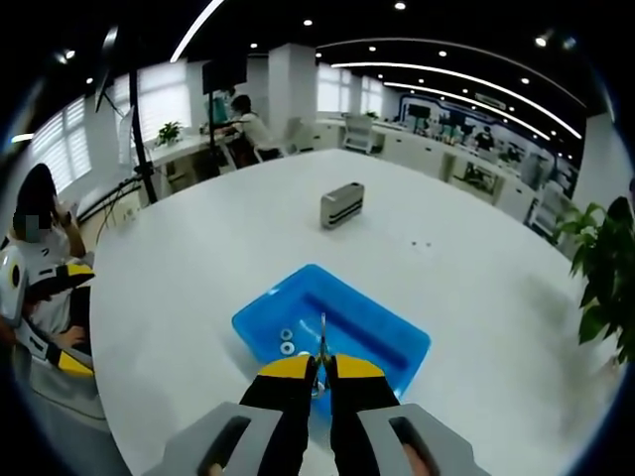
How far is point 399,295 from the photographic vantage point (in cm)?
28.6

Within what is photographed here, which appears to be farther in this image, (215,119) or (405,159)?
(405,159)

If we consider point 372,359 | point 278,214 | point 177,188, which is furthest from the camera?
point 177,188

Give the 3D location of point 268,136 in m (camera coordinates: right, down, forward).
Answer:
(-0.542, -1.249, 1.921)

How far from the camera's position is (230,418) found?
1.77 inches

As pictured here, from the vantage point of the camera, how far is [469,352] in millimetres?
205

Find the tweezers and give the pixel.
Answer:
[322, 342]

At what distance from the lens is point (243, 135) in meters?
1.921

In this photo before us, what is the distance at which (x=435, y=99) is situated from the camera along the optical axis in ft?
13.322

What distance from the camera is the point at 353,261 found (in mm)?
340

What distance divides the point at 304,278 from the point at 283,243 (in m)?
0.137

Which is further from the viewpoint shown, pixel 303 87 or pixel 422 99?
pixel 422 99

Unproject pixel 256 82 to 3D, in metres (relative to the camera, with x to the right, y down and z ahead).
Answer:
(-1.311, -3.565, 3.123)

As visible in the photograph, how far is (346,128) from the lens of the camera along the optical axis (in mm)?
2507

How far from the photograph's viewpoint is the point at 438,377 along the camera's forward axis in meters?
0.187

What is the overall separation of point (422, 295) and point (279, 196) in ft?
1.337

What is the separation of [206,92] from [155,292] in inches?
74.57

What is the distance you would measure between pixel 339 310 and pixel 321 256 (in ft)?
0.396
